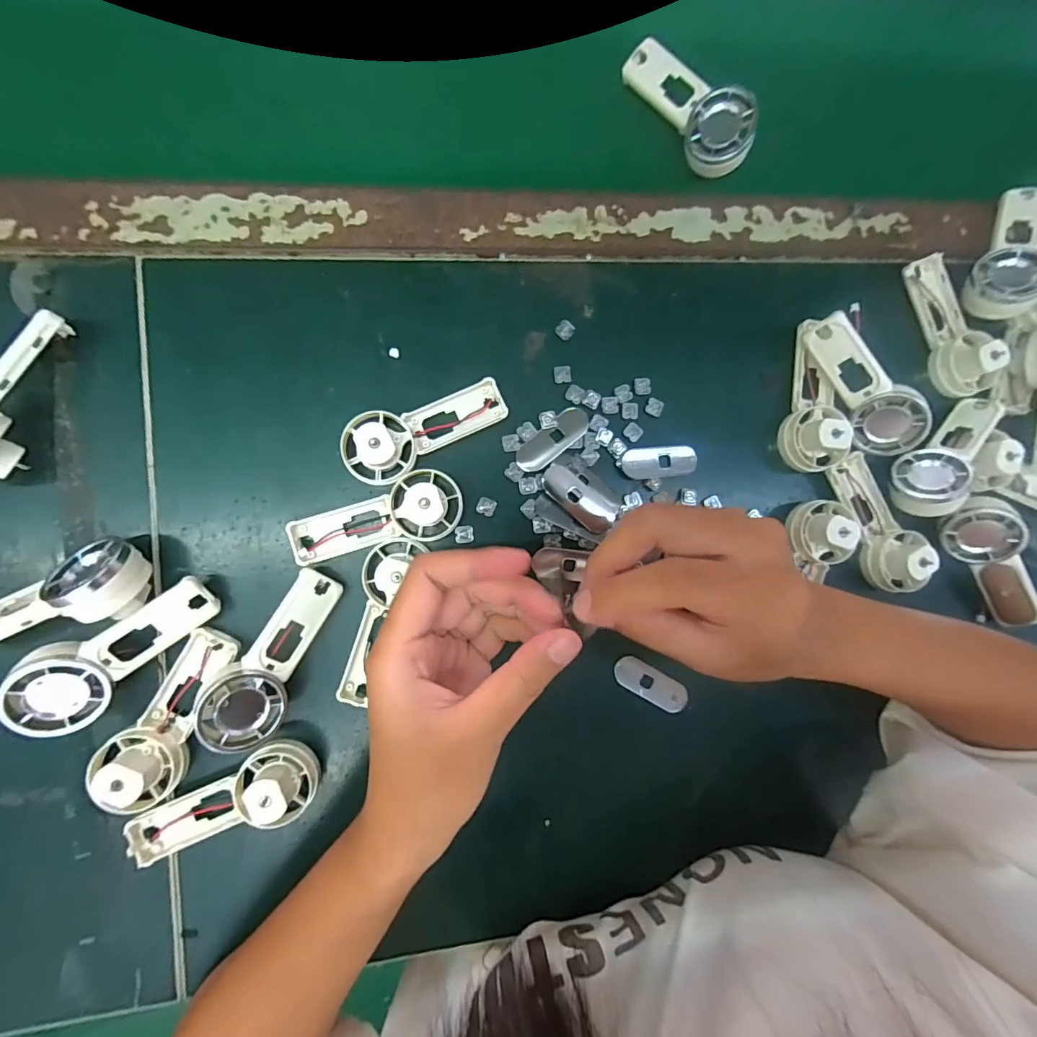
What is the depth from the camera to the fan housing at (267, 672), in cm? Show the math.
Opposite edges: (342, 584), (206, 749)
Physical span across the line of sight ≈ 11.1 cm
Span in pixels = √((342 − 206)² + (749 − 584)²) = 214 px
Focal length ≈ 480 px
Depth = focal length × physical span ÷ span in pixels = 480 × 11.1 ÷ 214 = 24.9 cm
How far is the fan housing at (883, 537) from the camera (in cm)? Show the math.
Opposite edges: (828, 469), (920, 590)
Physical span across the line of sight ≈ 9.4 cm
Span in pixels = √((920 − 828)² + (590 − 469)²) = 152 px
Depth = focal length × physical span ÷ span in pixels = 480 × 9.4 ÷ 152 = 29.7 cm
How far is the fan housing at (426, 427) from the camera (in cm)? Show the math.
Opposite edges: (343, 464), (500, 392)
Physical span across the line of sight ≈ 9.5 cm
Span in pixels = √((500 − 343)² + (464 − 392)²) = 173 px
Depth = focal length × physical span ÷ span in pixels = 480 × 9.5 ÷ 173 = 26.4 cm
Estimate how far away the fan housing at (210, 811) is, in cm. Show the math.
Opposite edges: (134, 863), (318, 758)
Physical span across the line of sight ≈ 10.8 cm
Span in pixels = √((318 − 134)² + (863 − 758)²) = 212 px
Depth = focal length × physical span ÷ span in pixels = 480 × 10.8 ÷ 212 = 24.5 cm
